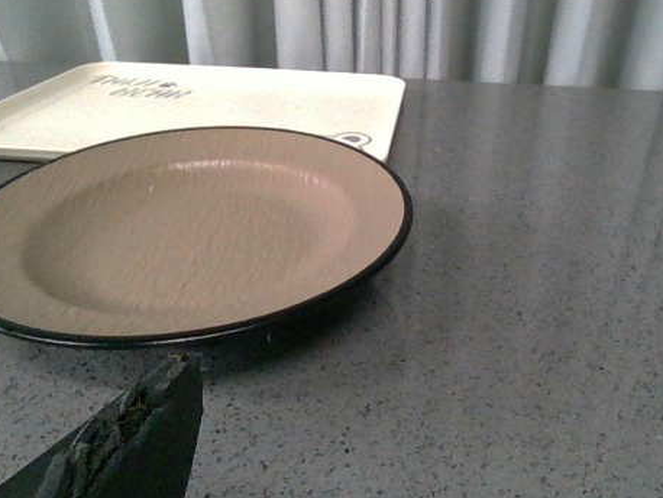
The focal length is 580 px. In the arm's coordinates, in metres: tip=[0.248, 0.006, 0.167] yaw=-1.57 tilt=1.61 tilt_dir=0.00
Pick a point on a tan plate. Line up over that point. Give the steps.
Tan plate: pixel (152, 228)
Where the gripper would land: below the picture
Error right in the picture ~ -0.139 m
Error up in the picture ~ 0.219 m
Picture right, in the arm's axes = (cos(yaw), sin(yaw)) = (cos(-1.57), sin(-1.57)) = (0.001, -1.000)
Picture up, in the arm's axes = (-sin(yaw), cos(yaw)) = (1.000, 0.001)
Move = error right * picture right + error up * picture up = -0.139 * (0.001, -1.000) + 0.219 * (1.000, 0.001) = (0.219, 0.139) m
Target = tip + move = (0.248, 0.006) + (0.219, 0.139) = (0.467, 0.145) m
Distance to move = sqrt(0.219**2 + 0.139**2) = 0.259 m
Lined up to begin with (within 0.02 m)? 0.259 >= 0.02, so no
